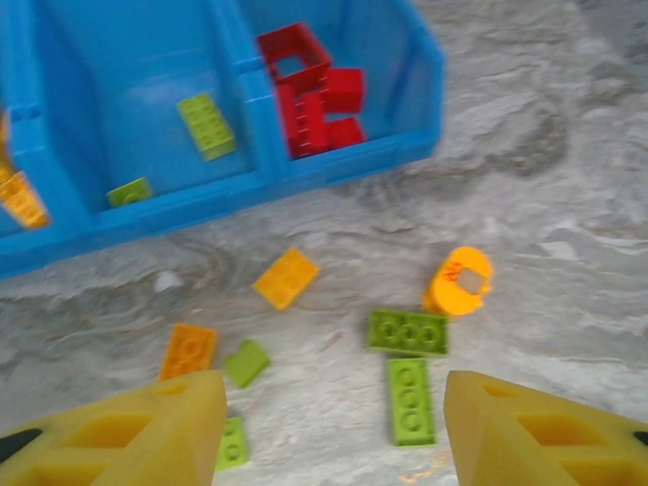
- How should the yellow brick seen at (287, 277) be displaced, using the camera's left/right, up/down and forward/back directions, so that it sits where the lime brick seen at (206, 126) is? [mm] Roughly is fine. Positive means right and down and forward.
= [-83, -140, +50]
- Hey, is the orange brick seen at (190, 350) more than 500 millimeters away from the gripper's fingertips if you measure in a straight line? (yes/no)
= no
